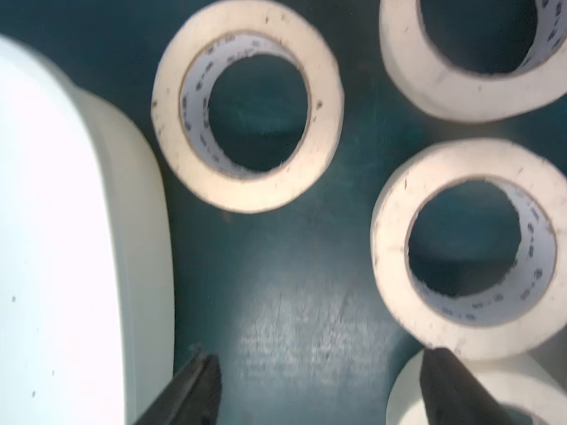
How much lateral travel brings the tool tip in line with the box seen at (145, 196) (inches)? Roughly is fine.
left: 4 in
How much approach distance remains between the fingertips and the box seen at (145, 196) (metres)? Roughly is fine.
roughly 0.11 m
